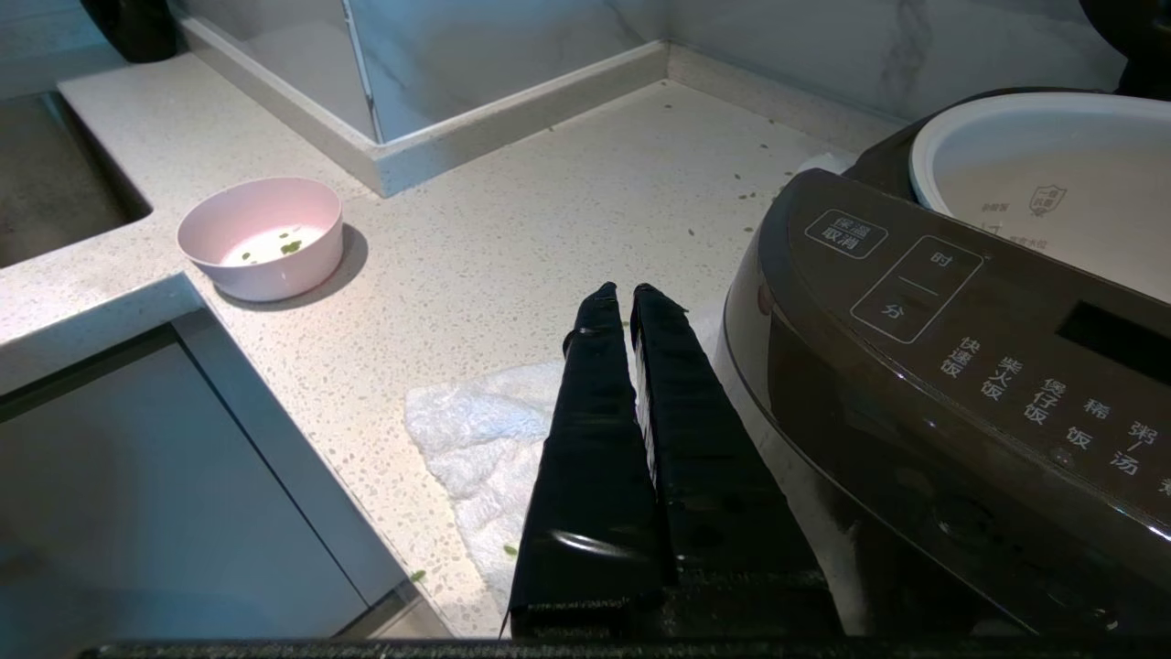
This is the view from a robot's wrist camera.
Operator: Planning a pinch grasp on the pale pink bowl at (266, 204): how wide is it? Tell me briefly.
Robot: 11.5 cm, roughly.
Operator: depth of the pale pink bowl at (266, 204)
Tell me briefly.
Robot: Roughly 48.8 cm from the viewpoint.
